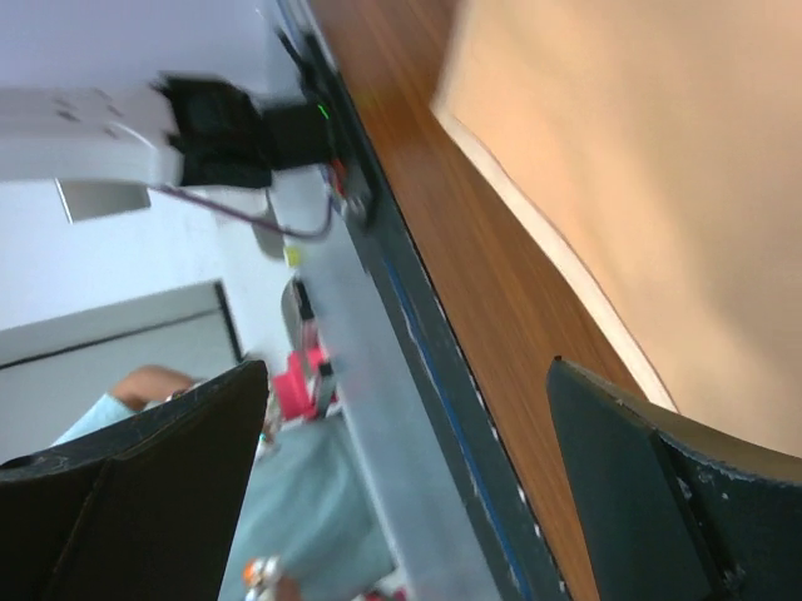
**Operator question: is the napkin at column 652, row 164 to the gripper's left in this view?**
No

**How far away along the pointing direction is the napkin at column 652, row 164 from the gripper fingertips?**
Around 0.058 m

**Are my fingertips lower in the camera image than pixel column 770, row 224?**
Yes

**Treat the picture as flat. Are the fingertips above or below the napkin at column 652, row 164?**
Below

